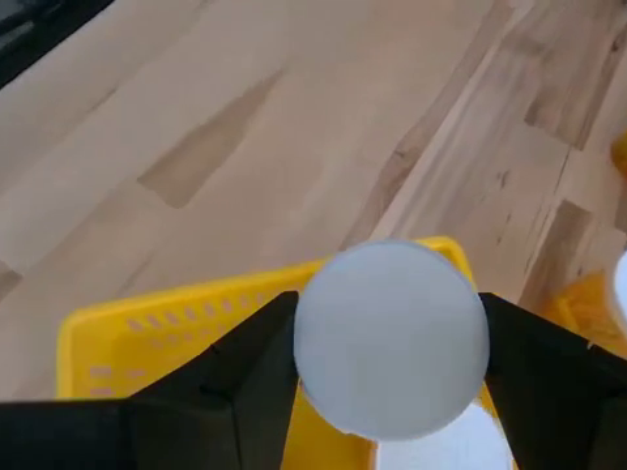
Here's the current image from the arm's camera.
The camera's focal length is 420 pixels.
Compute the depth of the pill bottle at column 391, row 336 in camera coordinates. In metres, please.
It's about 0.092 metres away.
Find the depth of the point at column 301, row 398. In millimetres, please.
I'd estimate 199 millimetres.
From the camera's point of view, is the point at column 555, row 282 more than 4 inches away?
yes
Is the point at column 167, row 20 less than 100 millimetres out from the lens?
no
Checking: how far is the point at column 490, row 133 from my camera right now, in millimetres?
It's 262 millimetres away.
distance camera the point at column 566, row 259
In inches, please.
The camera is 9.1 inches from the point at column 566, row 259.
